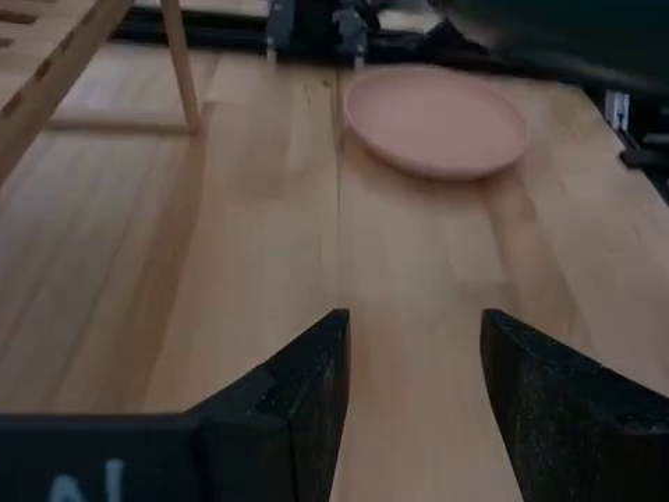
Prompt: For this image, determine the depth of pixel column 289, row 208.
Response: 38.4 centimeters

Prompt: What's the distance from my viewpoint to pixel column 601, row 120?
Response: 52.5 centimeters

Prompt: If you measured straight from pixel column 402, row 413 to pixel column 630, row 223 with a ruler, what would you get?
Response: 29.9 centimeters

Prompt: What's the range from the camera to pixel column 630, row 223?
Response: 39.9 centimeters

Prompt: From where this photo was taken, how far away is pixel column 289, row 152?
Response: 43.7 centimeters

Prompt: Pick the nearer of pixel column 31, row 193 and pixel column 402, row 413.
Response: Pixel column 402, row 413

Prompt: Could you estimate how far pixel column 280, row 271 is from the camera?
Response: 33.9 centimeters

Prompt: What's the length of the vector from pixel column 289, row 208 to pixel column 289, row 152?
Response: 7.9 centimeters

